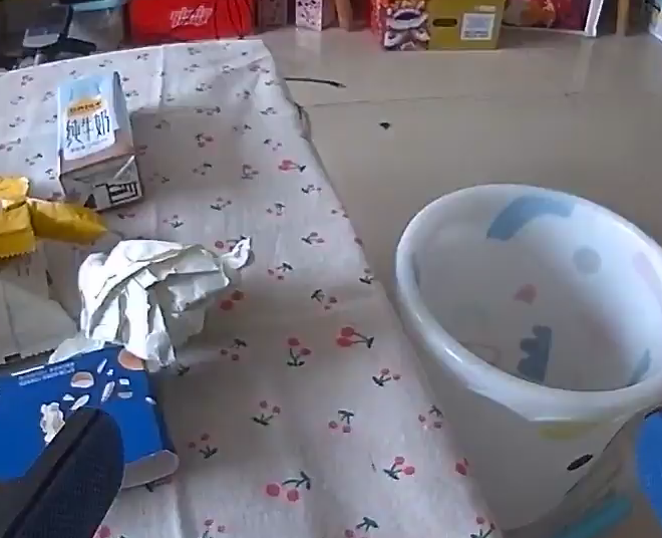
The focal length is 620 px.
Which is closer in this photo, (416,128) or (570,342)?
(570,342)

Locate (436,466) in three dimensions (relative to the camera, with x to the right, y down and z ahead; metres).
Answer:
(0.043, 0.084, 0.249)

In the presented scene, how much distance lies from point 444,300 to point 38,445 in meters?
0.306

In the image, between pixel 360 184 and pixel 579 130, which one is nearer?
pixel 360 184

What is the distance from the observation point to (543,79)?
120.9 cm

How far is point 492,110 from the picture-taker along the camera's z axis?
1.094m

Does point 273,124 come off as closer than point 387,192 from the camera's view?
Yes

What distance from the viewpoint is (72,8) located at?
1.145m

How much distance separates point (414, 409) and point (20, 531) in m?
0.215

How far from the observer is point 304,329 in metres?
0.307

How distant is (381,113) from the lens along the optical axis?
1074mm

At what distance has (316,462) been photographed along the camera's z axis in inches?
9.85

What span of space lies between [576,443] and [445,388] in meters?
0.086

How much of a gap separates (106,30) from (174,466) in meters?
1.228

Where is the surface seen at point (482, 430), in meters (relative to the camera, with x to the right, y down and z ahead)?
(0.081, 0.088, 0.321)

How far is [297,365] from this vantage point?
289 millimetres

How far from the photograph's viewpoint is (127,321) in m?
0.249

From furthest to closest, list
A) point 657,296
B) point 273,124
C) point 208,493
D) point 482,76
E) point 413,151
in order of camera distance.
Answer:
point 482,76, point 413,151, point 273,124, point 657,296, point 208,493

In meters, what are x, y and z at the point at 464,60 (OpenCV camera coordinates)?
(0.285, -0.447, 1.255)

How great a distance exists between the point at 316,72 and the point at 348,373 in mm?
994

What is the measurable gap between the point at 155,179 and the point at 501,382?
0.244 meters

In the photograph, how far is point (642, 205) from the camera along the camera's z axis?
0.904 m

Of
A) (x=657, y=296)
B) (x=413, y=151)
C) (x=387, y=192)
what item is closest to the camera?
(x=657, y=296)
